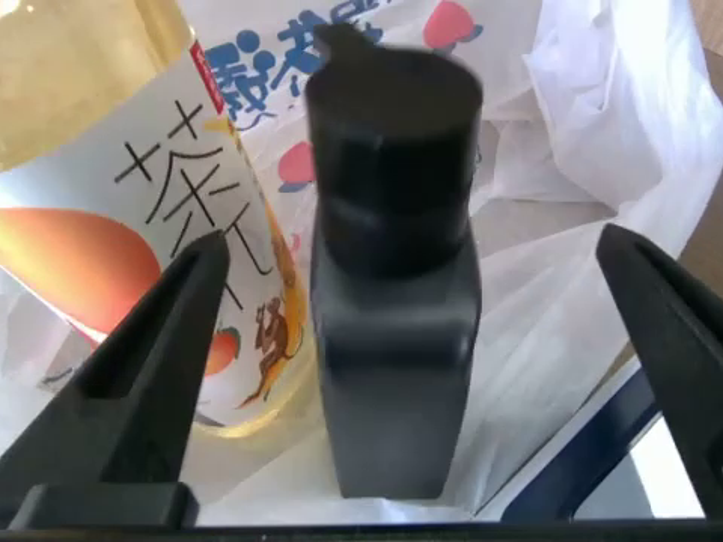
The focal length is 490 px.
Prompt: Quick one: depth of the spot at pixel <289, 50> (inches)? No need to be exact. Tell me briefly.
Response: Around 8 inches.

Prompt: Give the depth of the spot at pixel <0, 237> relative to the camera. (in inches) No need to be exact. Tell me briefly.
Response: The depth is 4 inches.

Prompt: What distance is the spot at pixel <92, 193> from the camera at (inches)? No need to be exact. Tell me briefly.
Response: Maybe 4 inches.

